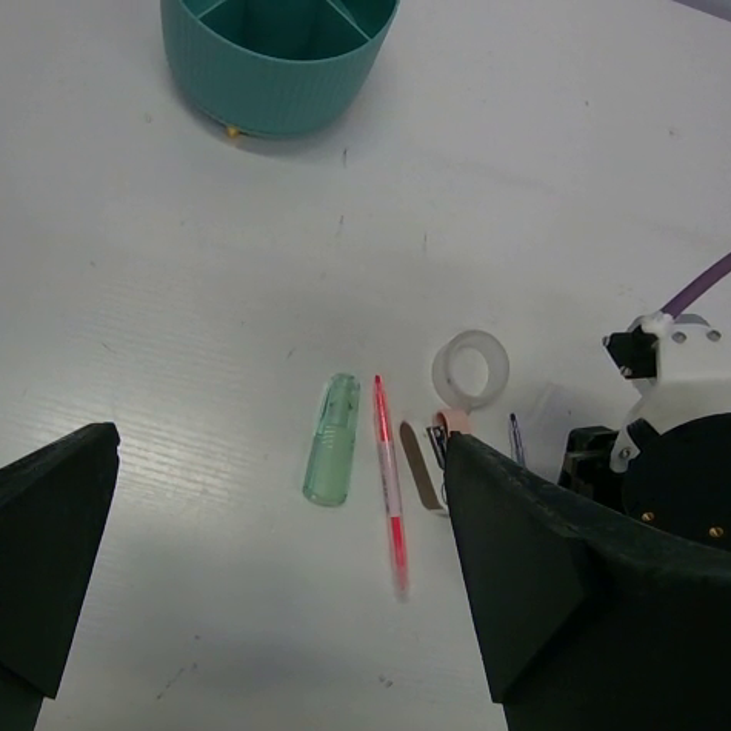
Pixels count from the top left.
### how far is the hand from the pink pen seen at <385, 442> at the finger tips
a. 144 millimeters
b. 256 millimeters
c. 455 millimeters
b. 256 millimeters

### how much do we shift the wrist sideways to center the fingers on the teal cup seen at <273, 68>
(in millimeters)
13 millimeters to the left

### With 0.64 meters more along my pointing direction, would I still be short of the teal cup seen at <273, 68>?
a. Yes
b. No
b. No

